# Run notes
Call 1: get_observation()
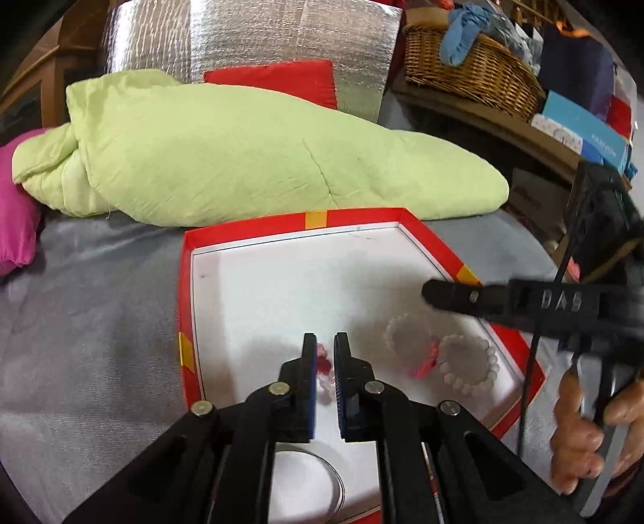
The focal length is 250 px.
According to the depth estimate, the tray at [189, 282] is 195 mm from the camera.
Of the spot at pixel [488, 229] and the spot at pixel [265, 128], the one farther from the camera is the spot at pixel [488, 229].
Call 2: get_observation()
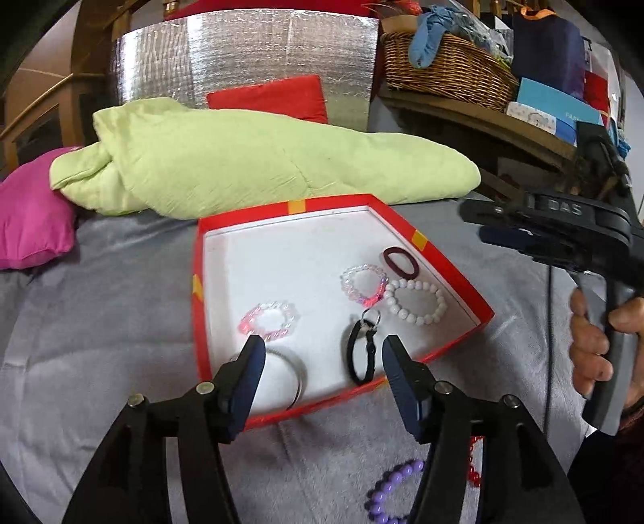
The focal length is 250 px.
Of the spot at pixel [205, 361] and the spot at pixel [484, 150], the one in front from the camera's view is the spot at pixel [205, 361].
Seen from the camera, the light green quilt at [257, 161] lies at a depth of 322 mm.
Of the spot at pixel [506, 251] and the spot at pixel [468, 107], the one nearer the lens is the spot at pixel [506, 251].
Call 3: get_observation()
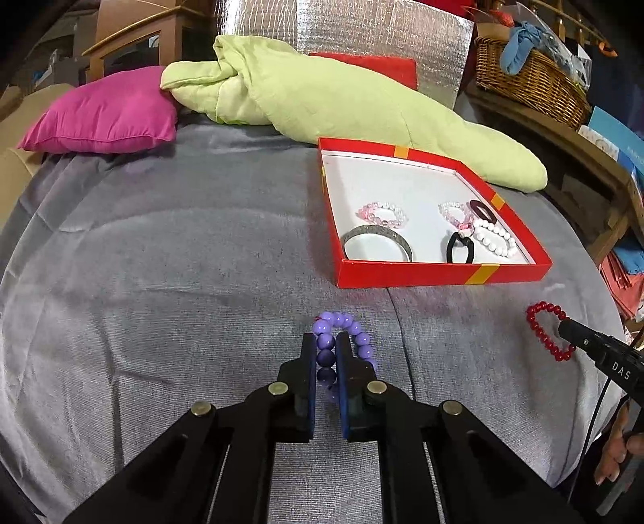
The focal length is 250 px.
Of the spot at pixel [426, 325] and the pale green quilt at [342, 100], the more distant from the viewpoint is the pale green quilt at [342, 100].
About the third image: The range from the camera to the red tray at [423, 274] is 185 mm.
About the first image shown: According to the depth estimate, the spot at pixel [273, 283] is 218 mm from the camera.
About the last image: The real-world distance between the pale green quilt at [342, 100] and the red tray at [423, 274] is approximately 323 mm.
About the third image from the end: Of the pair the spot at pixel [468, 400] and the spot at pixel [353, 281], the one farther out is the spot at pixel [353, 281].
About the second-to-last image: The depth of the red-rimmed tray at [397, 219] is 332 mm.
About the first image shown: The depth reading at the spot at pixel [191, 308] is 184 mm.
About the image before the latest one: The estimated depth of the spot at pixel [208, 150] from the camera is 291 mm.
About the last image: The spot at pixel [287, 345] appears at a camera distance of 153 mm.
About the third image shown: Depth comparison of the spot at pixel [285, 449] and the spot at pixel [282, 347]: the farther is the spot at pixel [282, 347].
